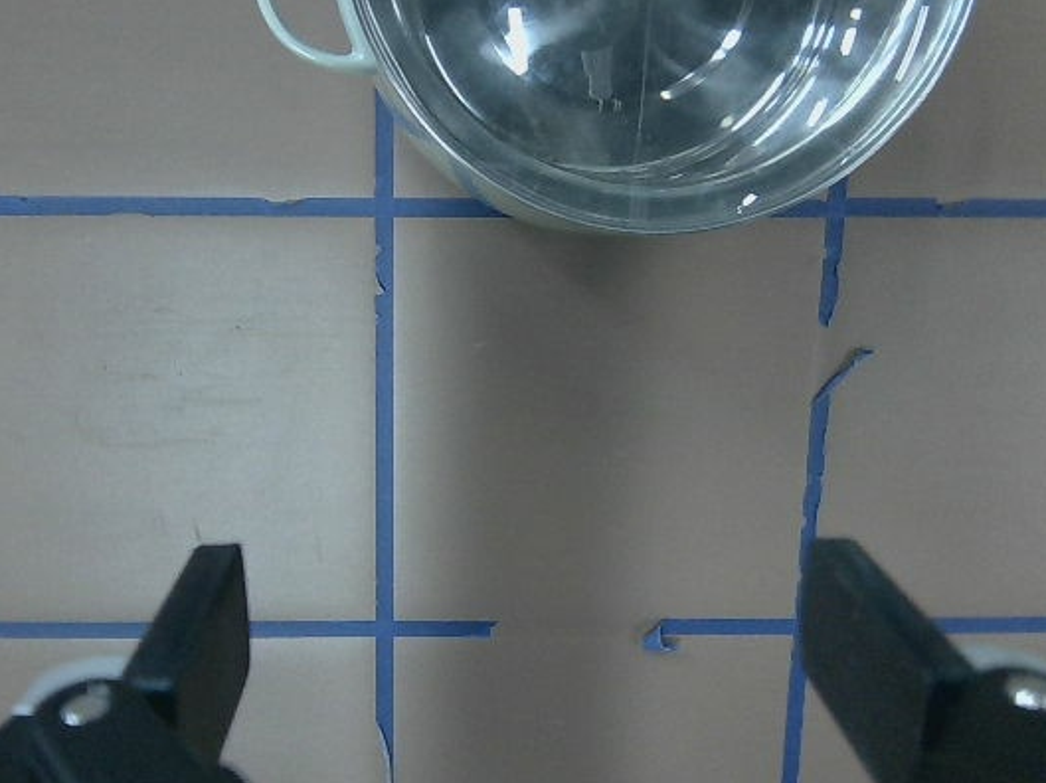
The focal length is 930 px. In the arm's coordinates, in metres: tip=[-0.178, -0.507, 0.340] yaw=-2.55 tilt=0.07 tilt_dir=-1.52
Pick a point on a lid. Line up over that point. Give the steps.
Lid: pixel (657, 68)
Spot straight below the gripper: (468, 320)
Offset right in the picture ≈ 0.089 m
Offset up in the picture ≈ 0.123 m
Picture right, in the arm's axes = (cos(yaw), sin(yaw)) = (cos(-2.55), sin(-2.55)) = (-0.830, -0.558)
Picture up, in the arm's axes = (-sin(yaw), cos(yaw)) = (0.558, -0.830)
Move = offset right × picture right + offset up × picture up = 0.089 × (-0.830, -0.558) + 0.123 × (0.558, -0.830) = (-0.005, -0.152) m
Target = tip + move = (-0.178, -0.507) + (-0.005, -0.152) = (-0.183, -0.659) m
Distance to move = √((-0.005)² + (-0.152)²) = 0.152 m
Lined up to begin with (within 0.02 m)? 0.152 ≥ 0.02, so no
